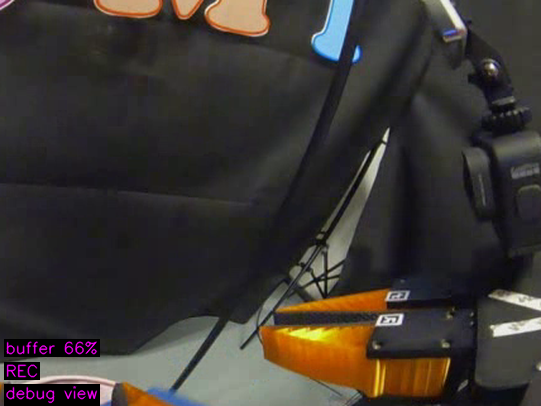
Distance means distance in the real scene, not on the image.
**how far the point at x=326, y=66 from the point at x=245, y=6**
20.5 centimetres

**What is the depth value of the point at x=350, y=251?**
95.2 centimetres

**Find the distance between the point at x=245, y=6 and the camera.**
54.6 centimetres

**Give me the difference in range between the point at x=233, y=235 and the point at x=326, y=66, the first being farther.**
14.3 centimetres

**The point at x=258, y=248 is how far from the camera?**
92.2 centimetres

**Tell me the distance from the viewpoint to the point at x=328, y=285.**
101.6 centimetres

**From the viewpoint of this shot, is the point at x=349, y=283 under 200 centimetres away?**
yes

